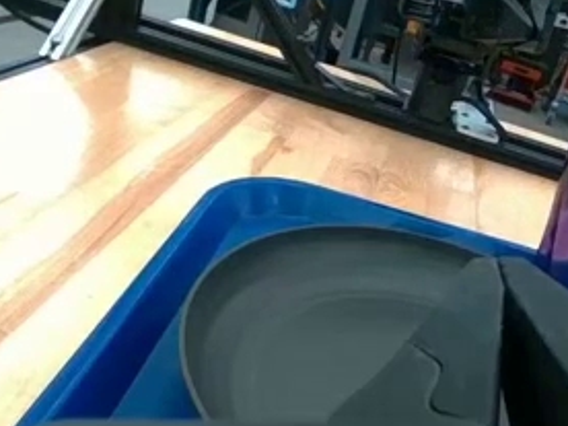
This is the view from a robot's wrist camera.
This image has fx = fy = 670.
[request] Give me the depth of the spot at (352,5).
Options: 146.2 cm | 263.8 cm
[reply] 263.8 cm
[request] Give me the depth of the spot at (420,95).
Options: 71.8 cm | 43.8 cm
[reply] 71.8 cm
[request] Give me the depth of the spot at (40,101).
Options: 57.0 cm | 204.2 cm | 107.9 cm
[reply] 57.0 cm
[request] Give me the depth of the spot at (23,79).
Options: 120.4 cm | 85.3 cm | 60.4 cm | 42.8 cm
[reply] 60.4 cm
